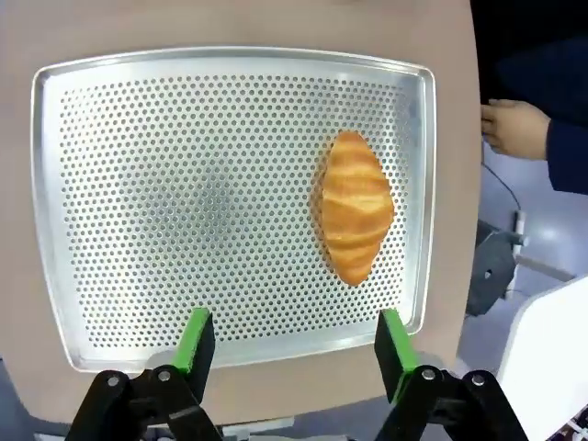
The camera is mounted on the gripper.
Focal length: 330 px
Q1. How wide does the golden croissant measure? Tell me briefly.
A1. About 6.5 centimeters across.

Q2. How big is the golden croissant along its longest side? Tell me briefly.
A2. About 14.1 centimeters, I think.

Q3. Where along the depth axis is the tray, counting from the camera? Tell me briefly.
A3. The tray sits about 27.9 centimeters away.

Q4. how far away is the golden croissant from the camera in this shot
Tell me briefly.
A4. That's 27.8 centimeters.

